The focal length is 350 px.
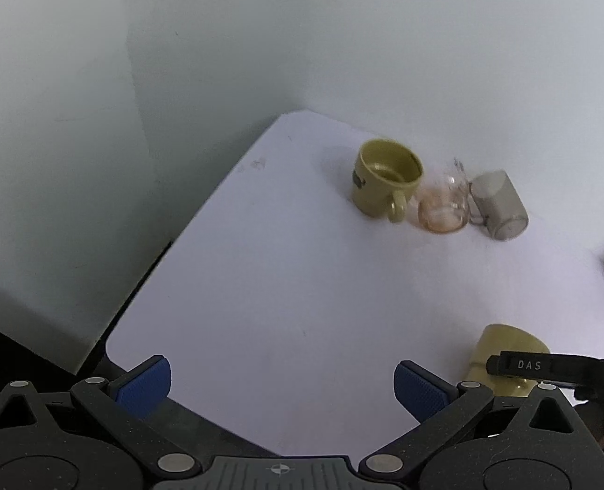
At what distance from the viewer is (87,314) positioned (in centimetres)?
87.4

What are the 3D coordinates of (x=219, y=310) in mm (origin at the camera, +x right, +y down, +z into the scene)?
(-93, 73, 384)

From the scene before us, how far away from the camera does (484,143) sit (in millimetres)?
520

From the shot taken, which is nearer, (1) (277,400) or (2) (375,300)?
(1) (277,400)

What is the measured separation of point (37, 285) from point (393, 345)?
30.64 inches

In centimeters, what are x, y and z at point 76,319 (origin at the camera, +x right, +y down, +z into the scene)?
(-63.8, 19.7, 83.6)

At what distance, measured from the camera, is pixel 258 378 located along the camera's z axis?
34.6cm

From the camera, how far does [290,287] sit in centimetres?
40.9

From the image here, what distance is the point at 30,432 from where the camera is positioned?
5.3 cm

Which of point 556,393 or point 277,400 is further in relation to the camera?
point 277,400

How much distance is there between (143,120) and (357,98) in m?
0.542

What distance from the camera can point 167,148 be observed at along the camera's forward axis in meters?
0.840

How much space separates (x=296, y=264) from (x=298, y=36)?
37.9 cm

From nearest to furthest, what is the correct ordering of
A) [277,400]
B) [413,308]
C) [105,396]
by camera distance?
[105,396] → [277,400] → [413,308]

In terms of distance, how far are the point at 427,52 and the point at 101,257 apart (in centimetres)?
89.4

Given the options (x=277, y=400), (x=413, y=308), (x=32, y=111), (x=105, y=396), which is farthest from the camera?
(x=32, y=111)

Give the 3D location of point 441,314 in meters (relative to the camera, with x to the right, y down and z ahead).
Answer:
(0.173, 0.082, 0.406)

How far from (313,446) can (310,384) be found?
6.6cm

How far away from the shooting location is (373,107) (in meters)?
0.562

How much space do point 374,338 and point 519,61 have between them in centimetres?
45.0

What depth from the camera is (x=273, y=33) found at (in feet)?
1.700

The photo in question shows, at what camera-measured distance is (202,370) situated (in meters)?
0.344

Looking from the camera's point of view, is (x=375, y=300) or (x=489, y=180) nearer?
(x=375, y=300)
